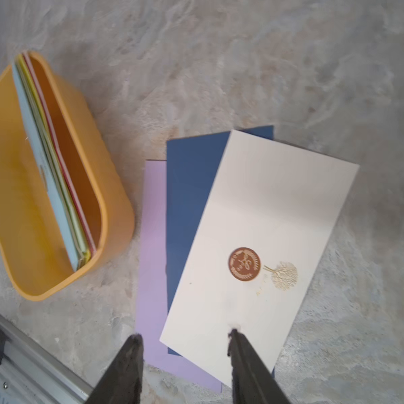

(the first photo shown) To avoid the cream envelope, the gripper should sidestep left.
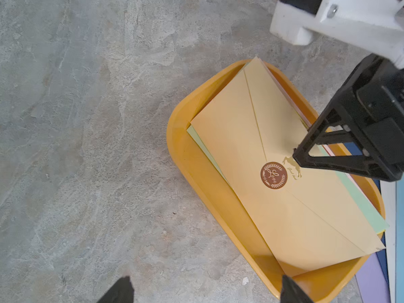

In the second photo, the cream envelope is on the right.
